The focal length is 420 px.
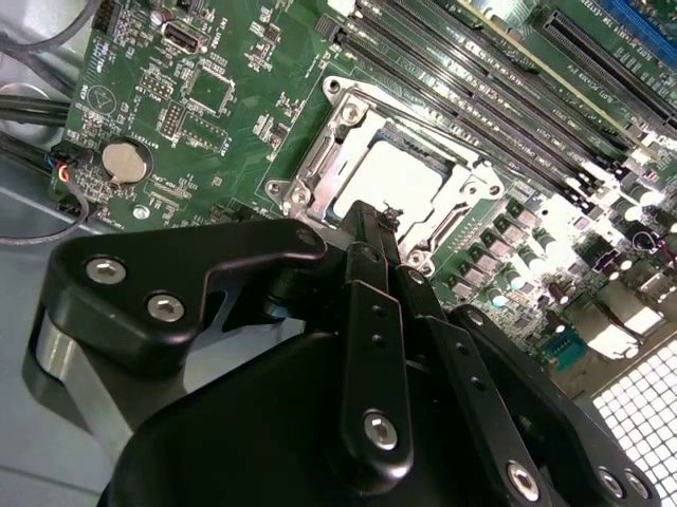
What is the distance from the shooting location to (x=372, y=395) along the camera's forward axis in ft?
0.225

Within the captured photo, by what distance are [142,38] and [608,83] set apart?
0.198 metres

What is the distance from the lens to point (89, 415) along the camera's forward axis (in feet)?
0.225

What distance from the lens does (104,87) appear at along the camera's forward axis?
182 mm

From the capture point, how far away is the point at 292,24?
0.170 metres

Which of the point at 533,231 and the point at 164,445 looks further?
the point at 533,231

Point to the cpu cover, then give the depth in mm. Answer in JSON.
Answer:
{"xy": [460, 216], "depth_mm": 211}

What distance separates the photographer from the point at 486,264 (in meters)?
0.224

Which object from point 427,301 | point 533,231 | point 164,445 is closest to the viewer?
point 164,445

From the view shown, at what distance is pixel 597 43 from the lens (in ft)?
0.551

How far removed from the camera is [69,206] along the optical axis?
0.662ft

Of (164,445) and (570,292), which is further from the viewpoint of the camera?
(570,292)

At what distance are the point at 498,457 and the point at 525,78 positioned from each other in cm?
16.7

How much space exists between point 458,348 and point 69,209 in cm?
19.6

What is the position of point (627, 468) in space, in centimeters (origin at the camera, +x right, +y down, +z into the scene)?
(5.8, 4.3, 8.2)

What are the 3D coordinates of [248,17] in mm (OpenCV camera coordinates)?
(-36, -95, 169)

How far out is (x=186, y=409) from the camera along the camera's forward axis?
61 mm

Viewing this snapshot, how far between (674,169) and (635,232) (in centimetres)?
3.5
